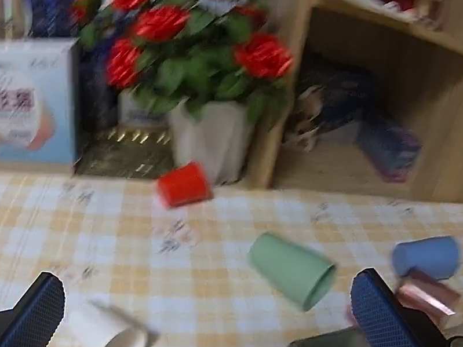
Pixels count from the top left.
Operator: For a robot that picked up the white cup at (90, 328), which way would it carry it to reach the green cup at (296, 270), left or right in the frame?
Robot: right
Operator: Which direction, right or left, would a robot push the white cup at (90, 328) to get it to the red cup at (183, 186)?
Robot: right
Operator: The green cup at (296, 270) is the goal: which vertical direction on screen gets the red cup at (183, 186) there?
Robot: down
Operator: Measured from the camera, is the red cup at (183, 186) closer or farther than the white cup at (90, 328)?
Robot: farther
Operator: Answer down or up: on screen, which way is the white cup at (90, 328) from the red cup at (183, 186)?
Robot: down
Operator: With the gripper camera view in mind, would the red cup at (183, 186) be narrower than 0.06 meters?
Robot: no
